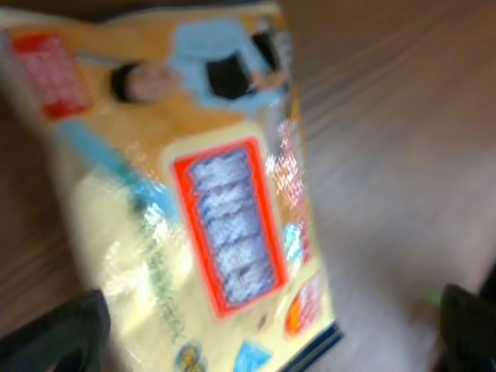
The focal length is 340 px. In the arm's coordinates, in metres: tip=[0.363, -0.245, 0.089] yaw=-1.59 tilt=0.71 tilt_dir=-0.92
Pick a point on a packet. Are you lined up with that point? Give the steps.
Packet: at (202, 196)
Where the gripper would land if lowered straight down: (186, 253)
Gap right in the picture ~ 0.006 m
Gap up in the picture ~ 0.026 m
Picture right, in the arm's axes = (cos(yaw), sin(yaw)) = (cos(-1.59), sin(-1.59)) = (-0.019, -1.000)
Picture up, in the arm's axes = (-sin(yaw), cos(yaw)) = (1.000, -0.019)
Move = gap right * picture right + gap up * picture up = 0.006 * (-0.019, -1.000) + 0.026 * (1.000, -0.019) = (0.026, -0.006) m
New position = tip + move = (0.363, -0.245) + (0.026, -0.006) = (0.389, -0.251) m
Length of the move = sqrt(0.026**2 + (-0.006)**2) = 0.027 m
Lined up (within 0.02 m)? 0.027 >= 0.02, so no
